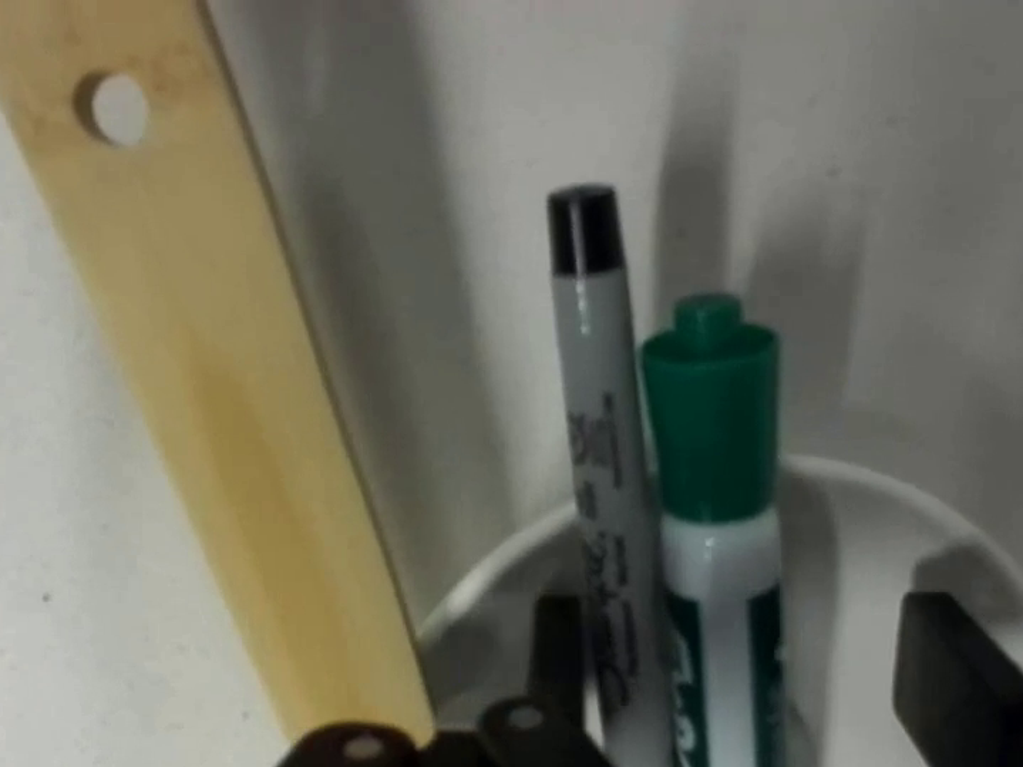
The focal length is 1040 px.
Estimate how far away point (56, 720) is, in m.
0.174
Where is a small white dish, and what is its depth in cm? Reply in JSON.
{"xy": [881, 571], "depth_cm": 18.1}
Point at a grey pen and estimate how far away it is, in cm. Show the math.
Position in the image: (608, 470)
Opposite edges: (574, 493), (654, 485)
Size in pixels = sqrt((654 - 574)^2 + (493 - 485)^2) = 80 px
True size: about 1.2 cm
Distance = focal length * true size / size in pixels = 1040 * 1.2 / 80 = 15.6 cm
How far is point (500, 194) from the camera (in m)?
0.158
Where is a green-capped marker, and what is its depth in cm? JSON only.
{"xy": [717, 571], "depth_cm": 15.6}
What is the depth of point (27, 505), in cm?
16.3
